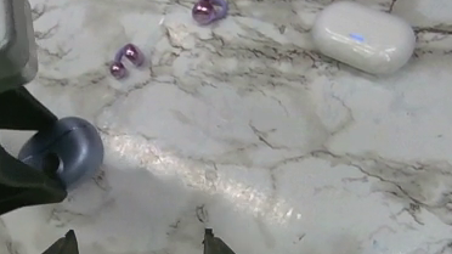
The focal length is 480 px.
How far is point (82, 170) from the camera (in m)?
0.31
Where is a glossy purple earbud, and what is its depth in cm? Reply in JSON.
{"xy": [210, 7], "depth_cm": 36.7}
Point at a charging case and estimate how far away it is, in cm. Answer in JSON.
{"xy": [367, 38], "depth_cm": 30.9}
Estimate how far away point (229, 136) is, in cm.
35.0
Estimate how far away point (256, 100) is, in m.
0.35
